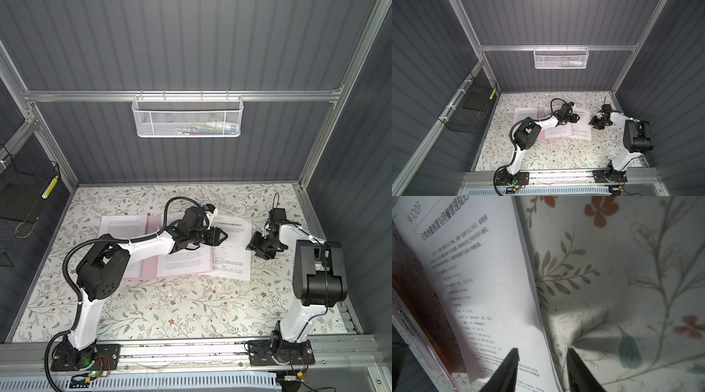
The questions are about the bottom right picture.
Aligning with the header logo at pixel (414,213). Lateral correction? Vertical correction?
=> Shift 16.0 cm left and 10.8 cm up.
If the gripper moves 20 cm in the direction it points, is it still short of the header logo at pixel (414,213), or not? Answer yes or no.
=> no
